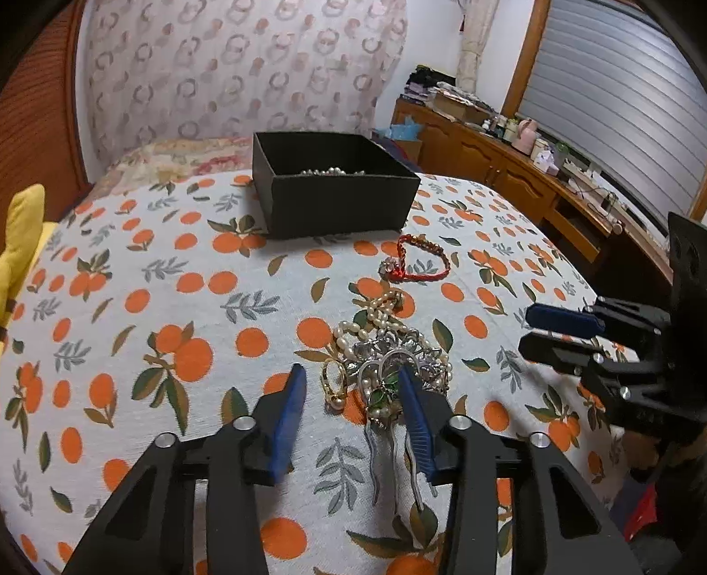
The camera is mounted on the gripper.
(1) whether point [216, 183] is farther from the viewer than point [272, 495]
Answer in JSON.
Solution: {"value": true}
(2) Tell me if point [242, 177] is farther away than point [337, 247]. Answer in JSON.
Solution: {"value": true}
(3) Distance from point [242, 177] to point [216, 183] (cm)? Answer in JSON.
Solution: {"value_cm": 3.3}
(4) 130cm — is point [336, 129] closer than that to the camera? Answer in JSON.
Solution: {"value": false}
